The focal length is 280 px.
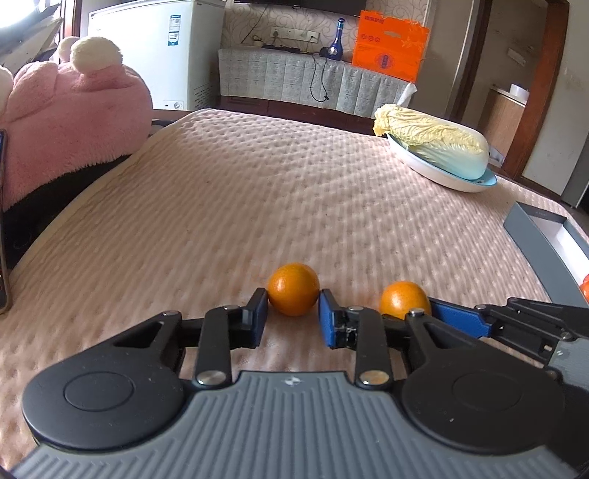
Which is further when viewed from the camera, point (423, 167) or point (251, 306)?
point (423, 167)

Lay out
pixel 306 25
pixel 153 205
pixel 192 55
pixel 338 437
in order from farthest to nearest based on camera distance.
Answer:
pixel 306 25 → pixel 192 55 → pixel 153 205 → pixel 338 437

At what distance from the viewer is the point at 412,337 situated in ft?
0.269

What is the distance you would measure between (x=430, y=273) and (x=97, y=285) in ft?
0.868

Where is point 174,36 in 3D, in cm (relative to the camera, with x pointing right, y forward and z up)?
(-67.7, 113.0, 114.1)

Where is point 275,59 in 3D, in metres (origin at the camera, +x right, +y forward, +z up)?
(-0.113, 1.403, 1.077)

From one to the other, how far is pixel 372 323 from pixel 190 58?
1691 mm

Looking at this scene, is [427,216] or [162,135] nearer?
[427,216]

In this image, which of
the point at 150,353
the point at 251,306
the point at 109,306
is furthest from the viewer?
the point at 109,306

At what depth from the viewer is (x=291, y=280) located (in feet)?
0.490

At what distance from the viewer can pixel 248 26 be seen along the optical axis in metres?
1.568

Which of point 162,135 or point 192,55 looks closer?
point 162,135

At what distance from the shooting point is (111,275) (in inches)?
6.46

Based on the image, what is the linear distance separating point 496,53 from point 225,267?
3.944 metres

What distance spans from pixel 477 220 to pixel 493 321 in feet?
0.758

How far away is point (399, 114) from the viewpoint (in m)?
0.375

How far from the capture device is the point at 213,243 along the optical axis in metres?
0.207

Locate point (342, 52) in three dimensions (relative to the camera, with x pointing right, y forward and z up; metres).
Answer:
(0.325, 1.536, 1.258)

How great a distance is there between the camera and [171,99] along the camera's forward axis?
55.39 inches

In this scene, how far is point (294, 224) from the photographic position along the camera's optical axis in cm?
24.2

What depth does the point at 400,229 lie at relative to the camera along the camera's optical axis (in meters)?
0.261

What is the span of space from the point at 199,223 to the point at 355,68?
158.1 centimetres

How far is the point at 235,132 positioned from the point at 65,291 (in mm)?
318
